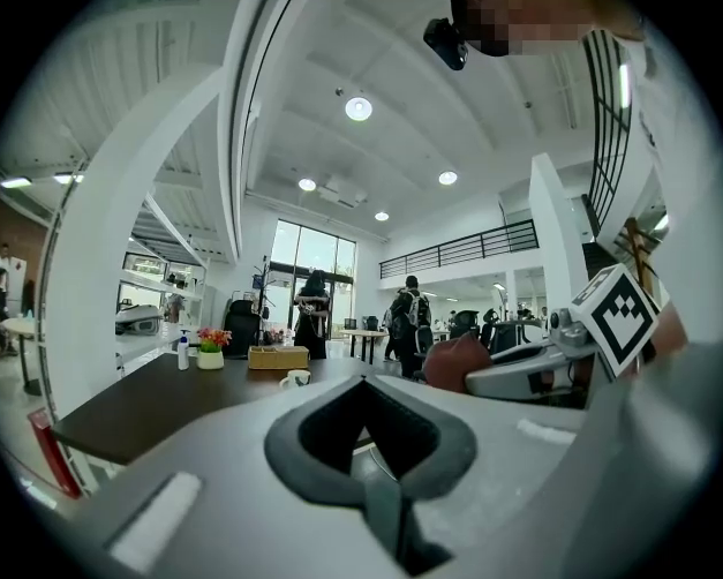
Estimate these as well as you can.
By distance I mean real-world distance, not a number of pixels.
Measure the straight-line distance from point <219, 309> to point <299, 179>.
Looks like 486cm.
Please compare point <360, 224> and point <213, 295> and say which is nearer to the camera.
Point <213, 295>, it seems.
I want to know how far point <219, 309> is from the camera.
422cm.
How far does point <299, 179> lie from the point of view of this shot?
It's roughly 505cm from the lens.
